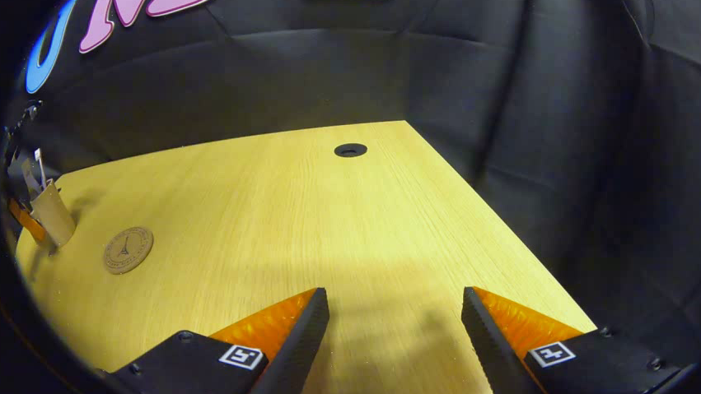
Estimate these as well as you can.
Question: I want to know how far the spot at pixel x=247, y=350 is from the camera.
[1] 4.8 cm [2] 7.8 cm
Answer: 2

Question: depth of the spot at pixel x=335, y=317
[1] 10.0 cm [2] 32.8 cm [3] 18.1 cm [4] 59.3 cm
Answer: 3

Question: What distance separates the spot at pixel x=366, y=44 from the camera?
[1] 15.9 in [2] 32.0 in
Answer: 1

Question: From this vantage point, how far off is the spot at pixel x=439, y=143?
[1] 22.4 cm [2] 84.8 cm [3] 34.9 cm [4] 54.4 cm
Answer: 4

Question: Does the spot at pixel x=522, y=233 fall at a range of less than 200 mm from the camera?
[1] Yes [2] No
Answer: 2

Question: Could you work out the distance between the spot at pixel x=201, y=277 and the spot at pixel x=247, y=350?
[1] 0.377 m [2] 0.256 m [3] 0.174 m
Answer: 3

